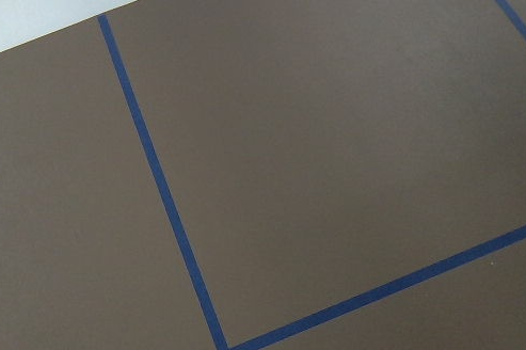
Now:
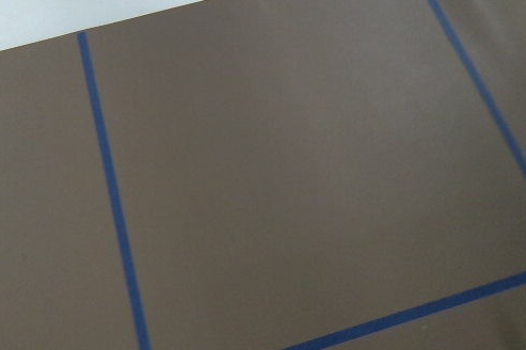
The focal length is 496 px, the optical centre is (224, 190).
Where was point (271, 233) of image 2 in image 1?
[321, 187]
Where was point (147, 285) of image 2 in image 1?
[204, 251]
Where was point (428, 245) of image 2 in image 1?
[483, 182]
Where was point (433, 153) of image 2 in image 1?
[476, 89]
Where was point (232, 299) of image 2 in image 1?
[290, 256]
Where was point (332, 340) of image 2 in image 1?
[397, 286]
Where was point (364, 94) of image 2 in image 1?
[397, 40]
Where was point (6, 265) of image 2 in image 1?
[62, 247]
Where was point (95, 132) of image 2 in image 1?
[132, 109]
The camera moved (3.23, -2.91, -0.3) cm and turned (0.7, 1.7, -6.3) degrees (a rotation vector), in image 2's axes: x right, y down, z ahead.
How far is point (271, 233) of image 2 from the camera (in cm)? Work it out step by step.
Match in image 1: (321, 187)
Lens distortion: small
Corrected for the turn = (321, 187) rotated by (-0.7, -1.7, 6.3) degrees = (305, 203)
Shift in x = 305 - 271 = 34 px
Pixels from centre = 305 - 224 = 81 px
Depth = (focal length * move right - pixels from centre * move ahead) / shift = (496 * 3.23 - 81 * (-0.3)) / 34 = (1602.08 - (-24.3)) / 34 = 1626.38 / 34 = 47.8 cm
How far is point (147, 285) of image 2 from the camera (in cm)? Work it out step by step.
Match in image 1: (204, 251)
Lens distortion: small
Corrected for the turn = (204, 251) rotated by (-0.7, -1.7, 6.3) degrees = (182, 254)
Shift in x = 182 - 147 = 35 px
Pixels from centre = 182 - 224 = -42 px
Depth = (focal length * move right - pixels from centre * move ahead) / shift = (496 * 3.23 - (-42) * (-0.3)) / 35 = (1602.08 - 12.6) / 35 = 1589.48 / 35 = 45.4 cm
